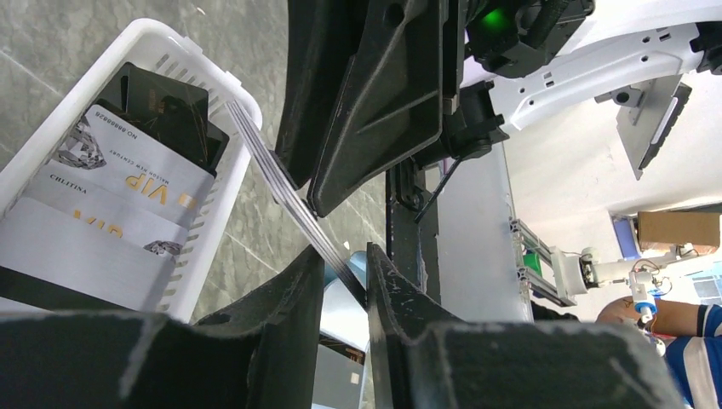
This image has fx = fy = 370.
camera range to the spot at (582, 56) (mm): 398
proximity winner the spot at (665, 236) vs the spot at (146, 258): spot at (146, 258)
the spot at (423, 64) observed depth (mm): 158
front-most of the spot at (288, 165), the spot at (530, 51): spot at (288, 165)
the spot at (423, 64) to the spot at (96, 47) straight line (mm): 234
